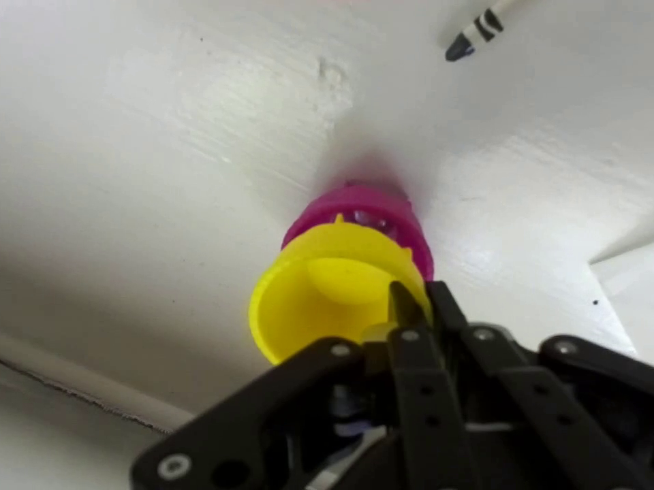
**Question:** What distance separates the spot at pixel 99,31 from the camera? Use mm. Digits only.
**Answer:** 188

**Question:** What distance separates the spot at pixel 429,180 from the camera? Use mm. Digits only.
**Answer:** 197

**Question:** What distance separates the yellow cup seen at 321,300 from the camera? Use mm. Digits only.
**Answer:** 188

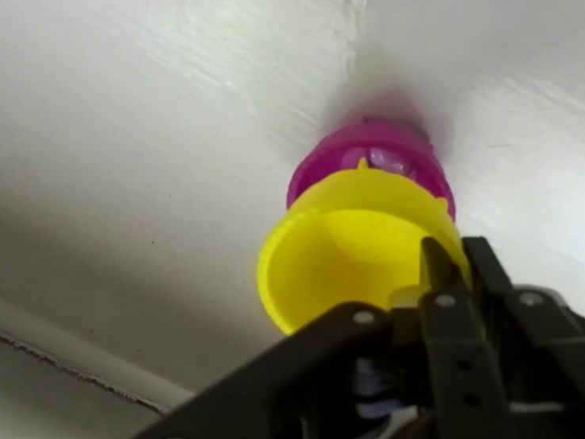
**Question:** What distance separates the counter seen at 119,83 from the camera? Use mm. Digits only.
**Answer:** 230

**Question:** What distance separates the purple cup seen at 369,139 from the camera? Use mm. Digits only.
**Answer:** 181

**Question:** What distance separates the spot at pixel 42,431 from the camera? Use mm. Digits only.
**Answer:** 368

